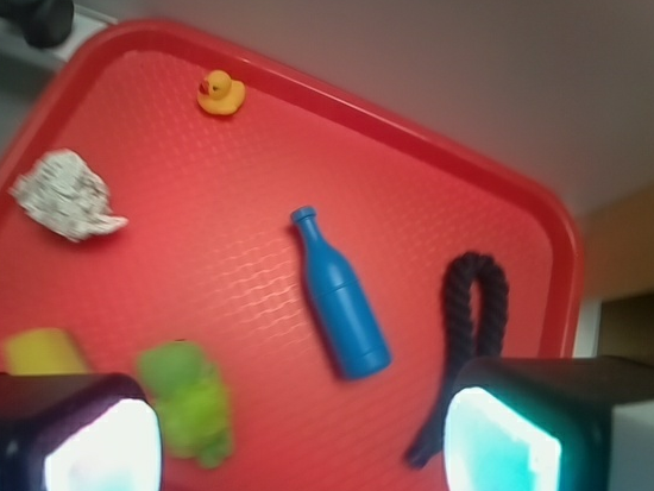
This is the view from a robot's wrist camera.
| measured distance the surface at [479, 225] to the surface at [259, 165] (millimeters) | 176 |
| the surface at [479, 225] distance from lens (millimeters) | 315 |
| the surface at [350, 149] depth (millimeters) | 307 |
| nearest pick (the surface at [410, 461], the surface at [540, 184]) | surface at [410, 461] |
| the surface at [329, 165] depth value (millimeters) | 298 |
